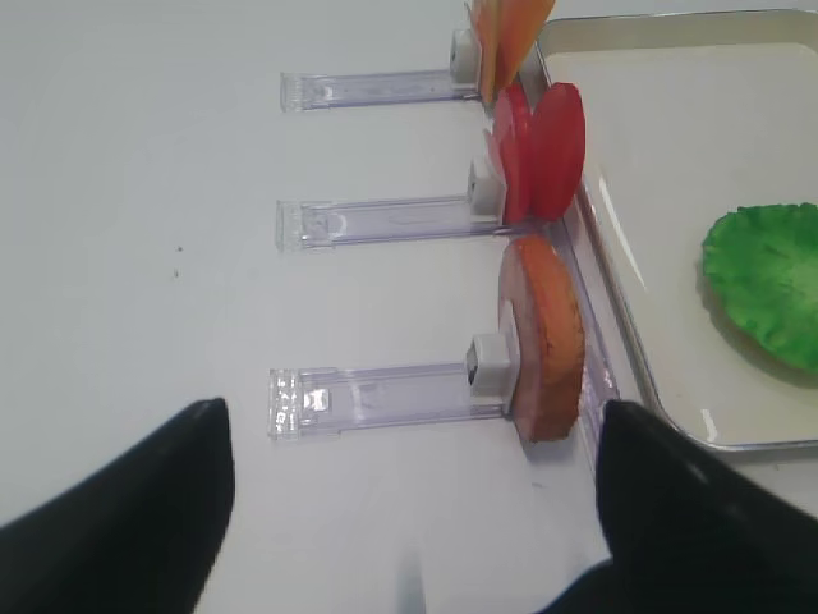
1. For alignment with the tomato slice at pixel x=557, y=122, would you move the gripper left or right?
Right.
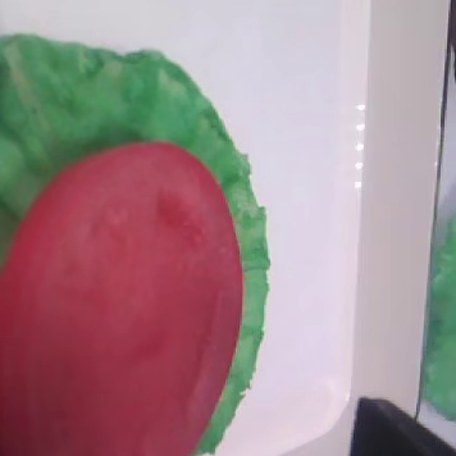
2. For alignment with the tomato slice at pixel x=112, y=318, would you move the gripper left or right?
Left.
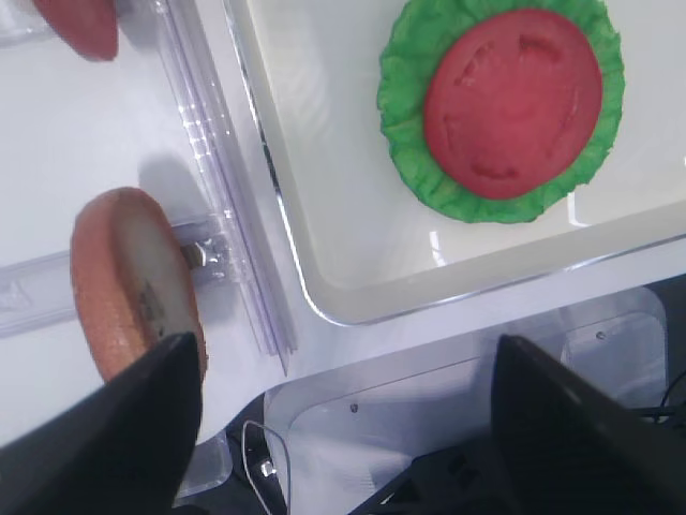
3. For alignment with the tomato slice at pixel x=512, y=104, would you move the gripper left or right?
Right.
